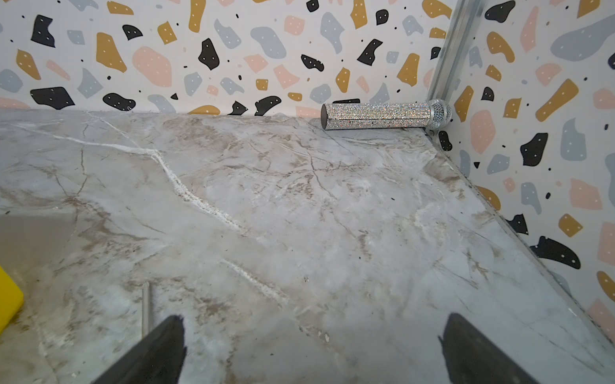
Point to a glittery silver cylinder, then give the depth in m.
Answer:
(384,116), 0.421 m

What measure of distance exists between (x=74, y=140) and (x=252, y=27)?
0.286m

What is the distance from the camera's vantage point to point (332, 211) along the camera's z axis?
0.951ft

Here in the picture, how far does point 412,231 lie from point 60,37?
550 millimetres

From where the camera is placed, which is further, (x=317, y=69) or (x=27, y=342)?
(x=317, y=69)

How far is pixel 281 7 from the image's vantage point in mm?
393

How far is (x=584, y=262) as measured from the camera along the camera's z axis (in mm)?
274

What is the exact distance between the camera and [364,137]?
417 mm

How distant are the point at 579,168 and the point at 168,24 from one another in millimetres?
556

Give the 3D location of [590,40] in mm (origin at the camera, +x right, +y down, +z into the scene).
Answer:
(293, -147, 259)

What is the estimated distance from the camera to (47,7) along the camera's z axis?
0.369 m

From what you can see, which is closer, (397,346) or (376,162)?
(397,346)

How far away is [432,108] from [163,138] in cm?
42.3

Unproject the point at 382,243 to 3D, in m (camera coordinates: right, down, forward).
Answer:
(0.073, 0.047, 0.261)

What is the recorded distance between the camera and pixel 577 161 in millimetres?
276

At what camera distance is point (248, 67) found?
43.8 cm

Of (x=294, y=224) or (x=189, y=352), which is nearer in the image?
(x=189, y=352)

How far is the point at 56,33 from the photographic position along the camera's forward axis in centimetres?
38.9
